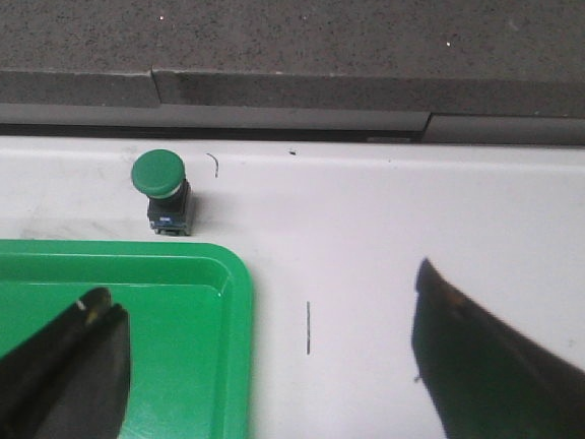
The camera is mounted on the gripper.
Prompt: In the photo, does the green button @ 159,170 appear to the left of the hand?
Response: Yes.

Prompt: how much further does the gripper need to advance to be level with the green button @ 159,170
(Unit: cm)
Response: 23.6 cm.

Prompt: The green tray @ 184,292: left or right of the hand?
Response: Left.

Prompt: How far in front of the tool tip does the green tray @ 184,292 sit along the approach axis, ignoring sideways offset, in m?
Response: 0.230 m.

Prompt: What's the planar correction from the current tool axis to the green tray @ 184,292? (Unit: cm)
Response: Left: 6.0 cm / down: 14.1 cm.

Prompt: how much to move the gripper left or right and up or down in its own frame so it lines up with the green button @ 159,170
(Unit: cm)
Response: Left: 7.3 cm / down: 4.4 cm.

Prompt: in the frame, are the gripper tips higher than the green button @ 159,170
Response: No.

